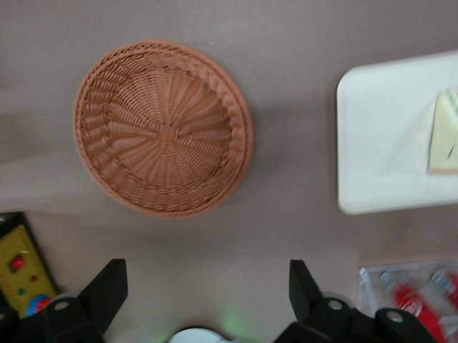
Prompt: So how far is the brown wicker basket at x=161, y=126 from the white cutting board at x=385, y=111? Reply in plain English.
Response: approx 15.2 inches

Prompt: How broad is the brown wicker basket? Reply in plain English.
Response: Around 11.3 inches across.

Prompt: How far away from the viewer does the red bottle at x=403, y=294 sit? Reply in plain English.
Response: Roughly 21.0 inches from the viewpoint.

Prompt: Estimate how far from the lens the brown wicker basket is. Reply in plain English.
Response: The depth is 19.0 inches.

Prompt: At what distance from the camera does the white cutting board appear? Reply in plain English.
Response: Depth: 18.5 inches.

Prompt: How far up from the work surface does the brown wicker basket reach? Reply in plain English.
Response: It's 2.4 inches tall.

